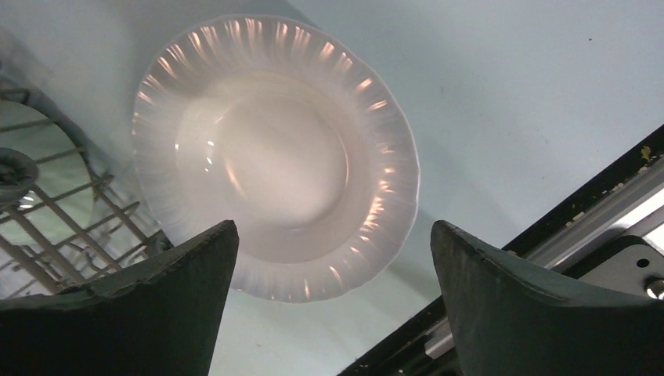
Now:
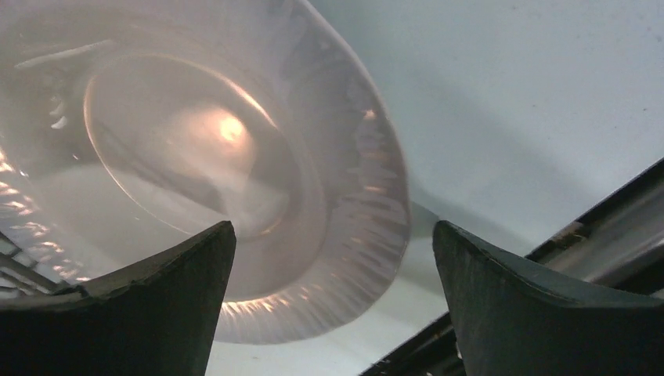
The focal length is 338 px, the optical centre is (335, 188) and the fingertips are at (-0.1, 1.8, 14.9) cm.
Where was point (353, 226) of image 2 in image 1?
[367, 223]
